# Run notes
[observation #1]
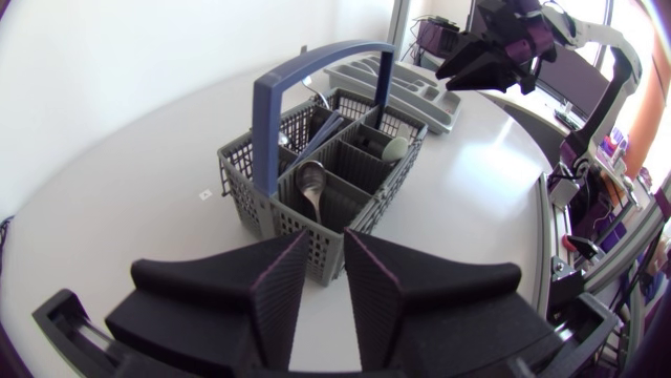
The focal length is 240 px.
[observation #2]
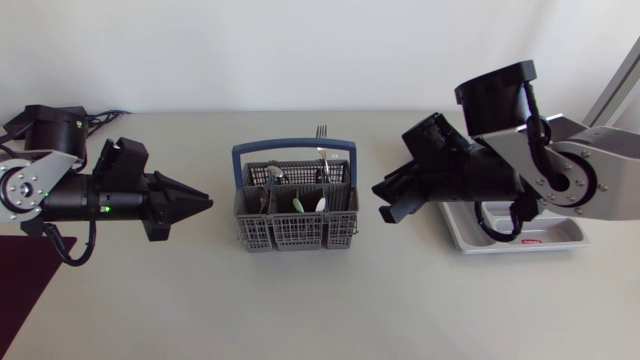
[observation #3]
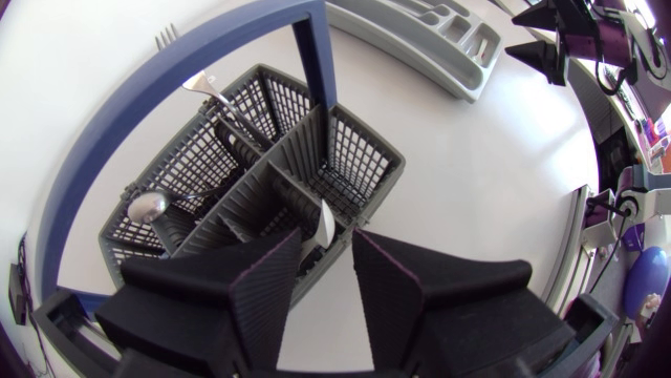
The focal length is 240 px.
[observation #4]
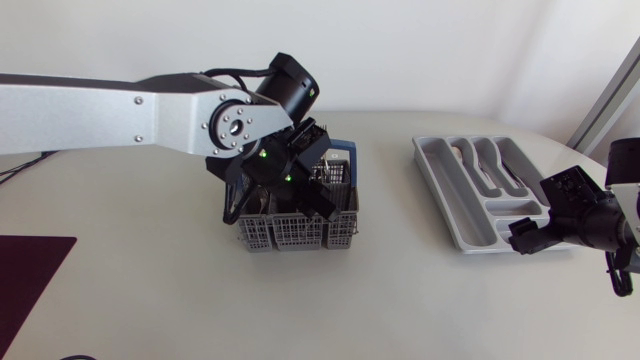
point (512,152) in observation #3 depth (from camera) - 11.1 inches
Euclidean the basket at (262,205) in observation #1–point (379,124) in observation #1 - 8.2 inches
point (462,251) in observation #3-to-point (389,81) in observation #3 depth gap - 3.7 inches
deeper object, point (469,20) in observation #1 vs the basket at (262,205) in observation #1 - Point (469,20) in observation #1
